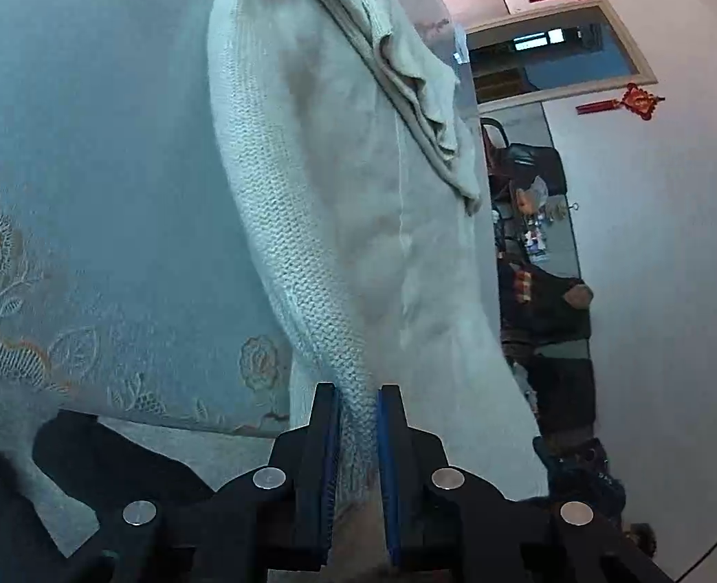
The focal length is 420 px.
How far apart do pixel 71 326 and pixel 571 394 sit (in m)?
3.291

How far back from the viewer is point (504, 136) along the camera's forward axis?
3663mm

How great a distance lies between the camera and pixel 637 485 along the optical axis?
8.560 feet

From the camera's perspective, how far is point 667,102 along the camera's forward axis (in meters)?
3.005

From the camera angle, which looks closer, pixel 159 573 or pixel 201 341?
pixel 159 573

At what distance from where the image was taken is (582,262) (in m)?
3.178

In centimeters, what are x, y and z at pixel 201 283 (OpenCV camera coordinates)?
(-5.3, -0.3, 13.6)

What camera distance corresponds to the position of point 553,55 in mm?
4200

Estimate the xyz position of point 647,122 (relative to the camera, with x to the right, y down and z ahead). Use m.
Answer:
(2.756, -1.594, 3.100)

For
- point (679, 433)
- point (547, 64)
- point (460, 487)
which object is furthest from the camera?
point (547, 64)

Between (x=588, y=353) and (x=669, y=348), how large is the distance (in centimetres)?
74.2

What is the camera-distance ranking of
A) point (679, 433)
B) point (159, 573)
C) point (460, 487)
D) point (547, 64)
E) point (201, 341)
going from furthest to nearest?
point (547, 64), point (679, 433), point (201, 341), point (460, 487), point (159, 573)

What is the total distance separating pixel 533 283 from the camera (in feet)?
9.509

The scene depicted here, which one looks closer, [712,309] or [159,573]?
[159,573]

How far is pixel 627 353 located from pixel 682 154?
6.306 feet

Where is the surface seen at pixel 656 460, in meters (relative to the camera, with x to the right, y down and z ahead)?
(2.404, 1.369, 2.582)

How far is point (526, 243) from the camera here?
10.583 feet

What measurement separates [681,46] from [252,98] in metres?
5.185

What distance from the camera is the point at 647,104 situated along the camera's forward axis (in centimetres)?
311.9

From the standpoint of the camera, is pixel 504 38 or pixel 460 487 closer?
pixel 460 487

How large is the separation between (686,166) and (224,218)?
164.57 inches

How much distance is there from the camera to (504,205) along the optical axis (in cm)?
335.4

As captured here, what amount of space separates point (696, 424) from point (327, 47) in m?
3.739
